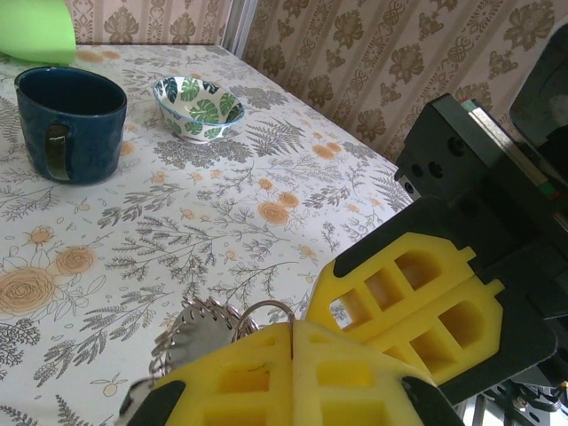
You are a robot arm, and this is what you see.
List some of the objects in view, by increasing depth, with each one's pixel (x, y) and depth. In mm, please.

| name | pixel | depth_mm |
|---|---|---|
| dark blue mug | [72, 120] | 292 |
| green leaf-patterned bowl | [199, 111] | 514 |

